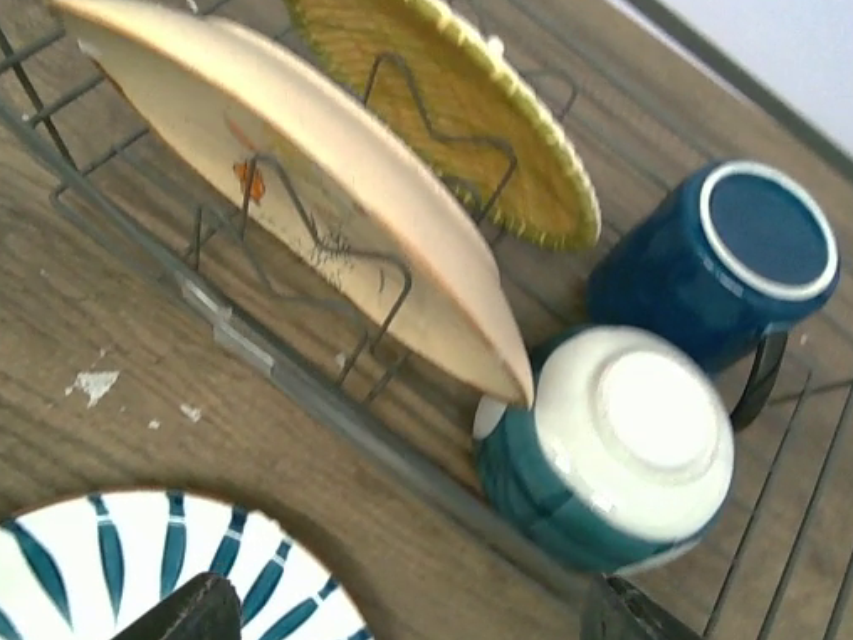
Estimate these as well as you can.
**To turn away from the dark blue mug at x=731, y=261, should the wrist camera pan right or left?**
left

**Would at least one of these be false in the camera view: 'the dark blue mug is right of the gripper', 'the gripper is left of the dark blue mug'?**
no

